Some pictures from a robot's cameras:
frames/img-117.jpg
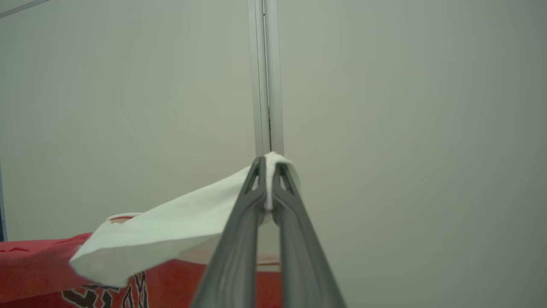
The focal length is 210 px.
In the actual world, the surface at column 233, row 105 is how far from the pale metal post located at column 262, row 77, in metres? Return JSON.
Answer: {"estimate_m": 0.11}
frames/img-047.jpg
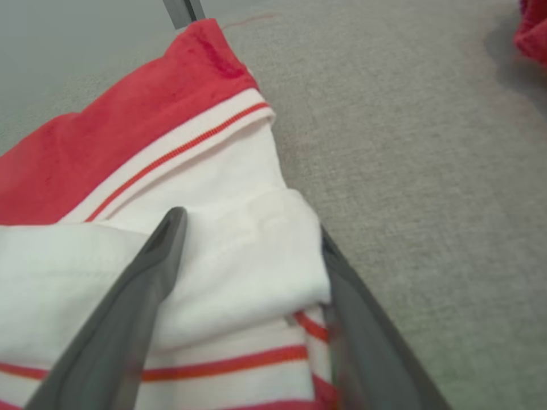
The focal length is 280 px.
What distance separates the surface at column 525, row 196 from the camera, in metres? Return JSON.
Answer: {"estimate_m": 0.10}
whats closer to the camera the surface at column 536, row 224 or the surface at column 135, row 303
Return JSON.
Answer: {"estimate": "surface at column 135, row 303"}
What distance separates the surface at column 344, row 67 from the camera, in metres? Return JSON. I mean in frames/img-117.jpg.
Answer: {"estimate_m": 0.51}
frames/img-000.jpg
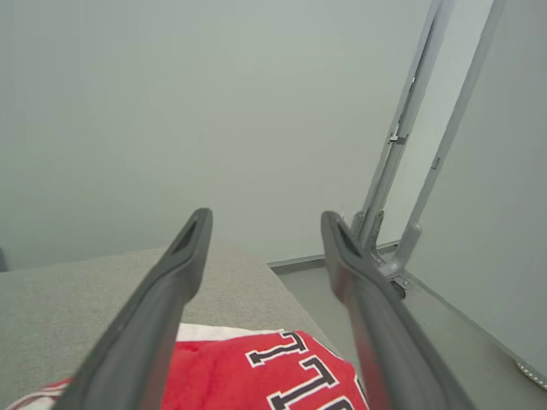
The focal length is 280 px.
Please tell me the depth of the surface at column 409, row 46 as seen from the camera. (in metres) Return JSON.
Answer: {"estimate_m": 0.72}
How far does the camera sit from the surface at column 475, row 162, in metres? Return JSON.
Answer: {"estimate_m": 0.65}
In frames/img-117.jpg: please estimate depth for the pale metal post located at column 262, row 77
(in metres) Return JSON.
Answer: {"estimate_m": 0.55}
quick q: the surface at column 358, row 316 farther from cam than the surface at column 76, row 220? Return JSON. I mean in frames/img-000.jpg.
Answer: {"estimate": false}
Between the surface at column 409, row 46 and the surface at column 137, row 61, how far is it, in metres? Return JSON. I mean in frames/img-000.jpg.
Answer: {"estimate_m": 0.66}
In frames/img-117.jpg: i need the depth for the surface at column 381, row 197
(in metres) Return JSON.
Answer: {"estimate_m": 0.49}
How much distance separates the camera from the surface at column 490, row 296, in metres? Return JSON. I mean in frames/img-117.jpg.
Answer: {"estimate_m": 0.43}
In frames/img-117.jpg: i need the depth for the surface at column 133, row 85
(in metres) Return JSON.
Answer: {"estimate_m": 0.60}
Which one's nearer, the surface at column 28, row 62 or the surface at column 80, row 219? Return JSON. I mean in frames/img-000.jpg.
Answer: {"estimate": "surface at column 28, row 62"}
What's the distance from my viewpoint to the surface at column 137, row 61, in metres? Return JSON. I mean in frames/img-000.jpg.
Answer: {"estimate_m": 0.49}
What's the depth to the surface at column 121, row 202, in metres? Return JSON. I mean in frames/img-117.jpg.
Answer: {"estimate_m": 0.59}
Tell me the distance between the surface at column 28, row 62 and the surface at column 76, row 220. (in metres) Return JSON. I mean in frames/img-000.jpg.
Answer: {"estimate_m": 0.30}
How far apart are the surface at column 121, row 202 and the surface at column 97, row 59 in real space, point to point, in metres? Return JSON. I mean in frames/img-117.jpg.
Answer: {"estimate_m": 0.44}
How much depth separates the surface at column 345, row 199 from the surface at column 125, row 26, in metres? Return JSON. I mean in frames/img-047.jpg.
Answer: {"estimate_m": 0.39}
